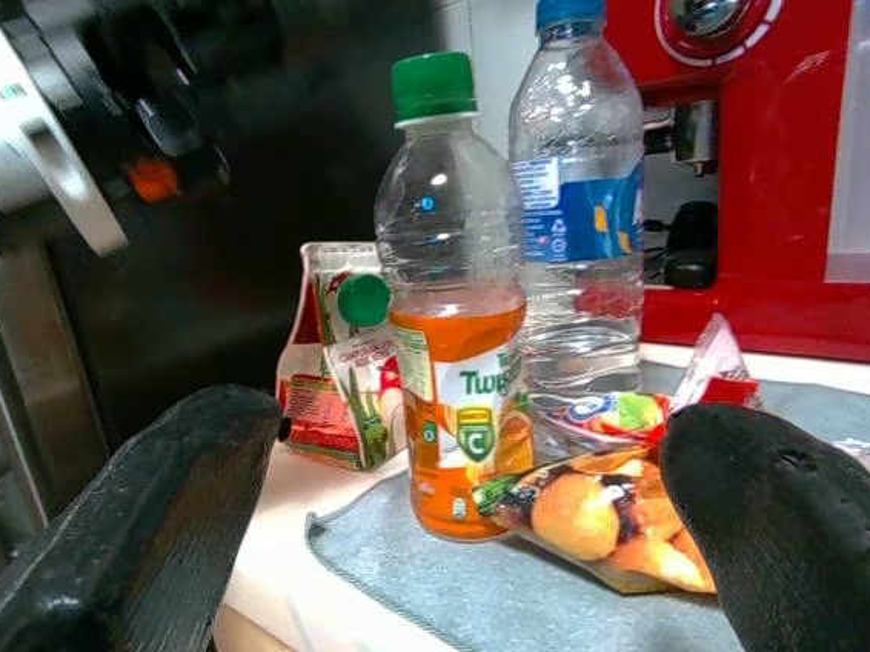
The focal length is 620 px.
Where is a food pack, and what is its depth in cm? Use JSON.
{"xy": [338, 391], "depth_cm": 31.4}
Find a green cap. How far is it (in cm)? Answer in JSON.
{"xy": [431, 83], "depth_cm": 21.9}
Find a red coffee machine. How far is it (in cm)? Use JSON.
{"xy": [780, 99], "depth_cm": 38.1}
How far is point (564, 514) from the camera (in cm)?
20.5
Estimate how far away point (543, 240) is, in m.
0.275
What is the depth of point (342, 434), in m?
0.326
